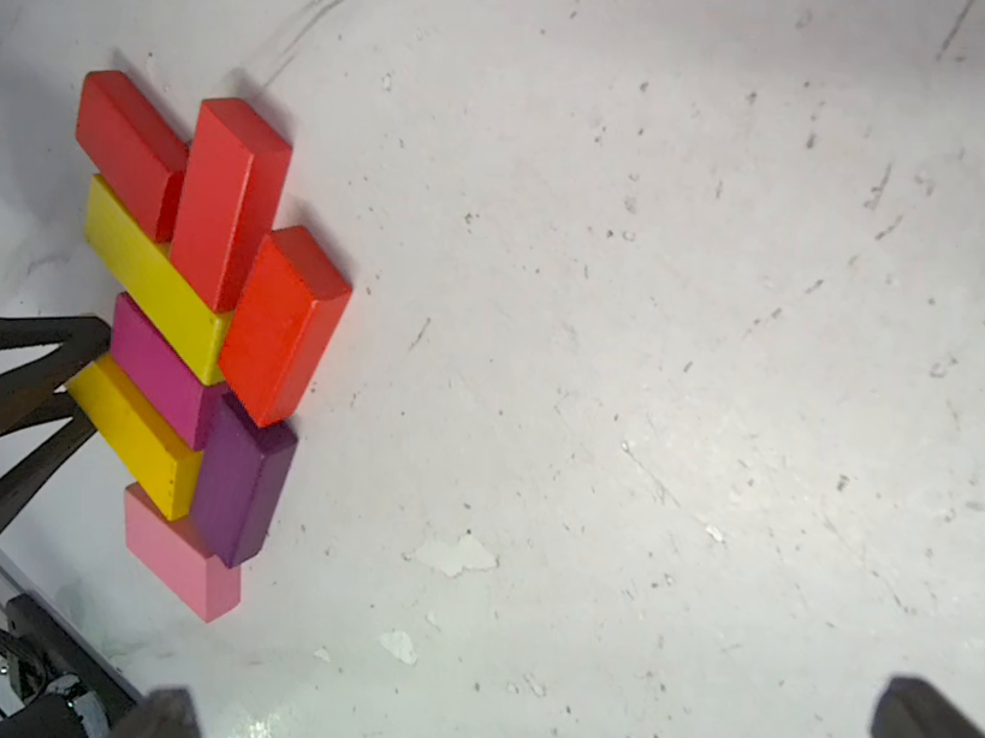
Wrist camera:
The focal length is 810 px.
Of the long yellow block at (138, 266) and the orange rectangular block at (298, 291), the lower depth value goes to the orange rectangular block.
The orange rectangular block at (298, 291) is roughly 3.1 centimeters across.
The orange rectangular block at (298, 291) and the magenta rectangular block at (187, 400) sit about 8.3 centimeters from each other.
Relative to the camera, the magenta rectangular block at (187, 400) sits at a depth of 29.2 centimeters.
